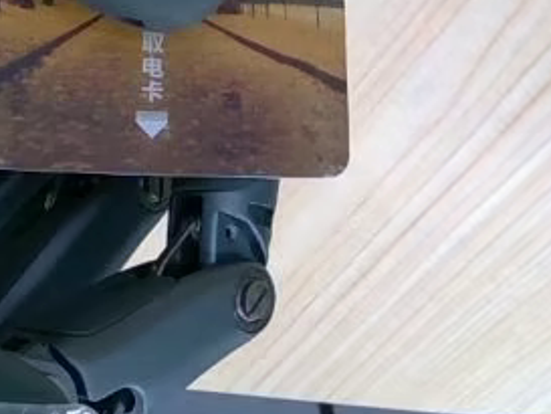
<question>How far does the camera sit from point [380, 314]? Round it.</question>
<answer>33 centimetres</answer>
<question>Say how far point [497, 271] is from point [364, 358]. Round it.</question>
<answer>7 centimetres</answer>
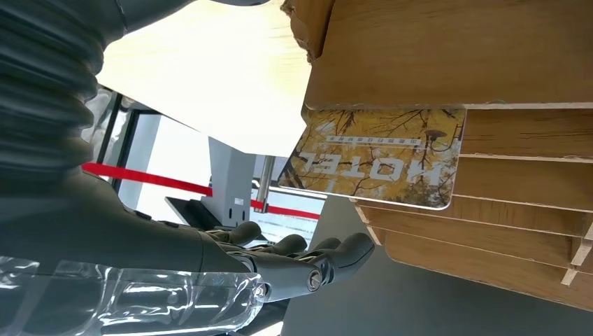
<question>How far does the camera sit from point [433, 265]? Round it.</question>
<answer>20 centimetres</answer>
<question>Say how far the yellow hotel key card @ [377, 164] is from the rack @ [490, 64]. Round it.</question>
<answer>5 centimetres</answer>
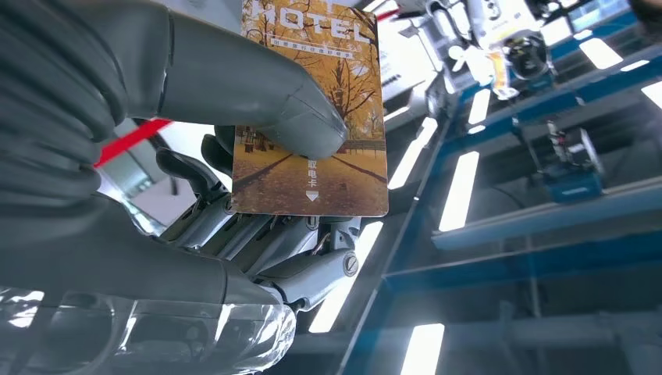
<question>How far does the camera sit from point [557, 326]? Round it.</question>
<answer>197 centimetres</answer>
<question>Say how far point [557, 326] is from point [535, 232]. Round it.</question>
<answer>68 centimetres</answer>
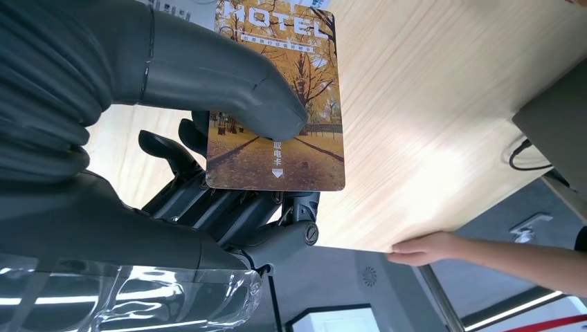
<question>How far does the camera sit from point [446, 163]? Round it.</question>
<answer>41 centimetres</answer>
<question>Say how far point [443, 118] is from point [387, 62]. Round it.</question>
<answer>11 centimetres</answer>
